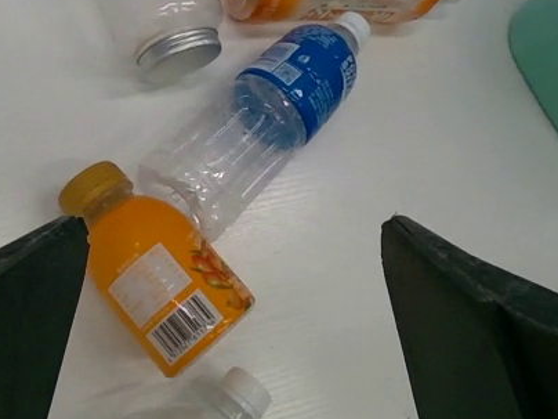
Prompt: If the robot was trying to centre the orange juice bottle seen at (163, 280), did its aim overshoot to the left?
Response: No.

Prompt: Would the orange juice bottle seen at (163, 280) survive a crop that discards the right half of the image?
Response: Yes.

